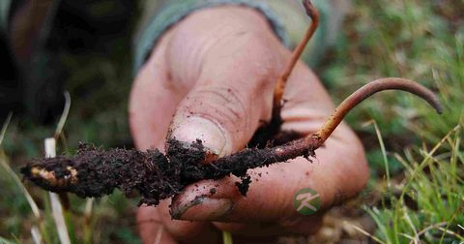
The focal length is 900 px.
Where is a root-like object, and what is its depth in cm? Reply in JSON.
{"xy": [187, 159], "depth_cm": 23.9}
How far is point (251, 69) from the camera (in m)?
0.30
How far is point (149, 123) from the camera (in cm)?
34.0
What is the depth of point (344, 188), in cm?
29.7
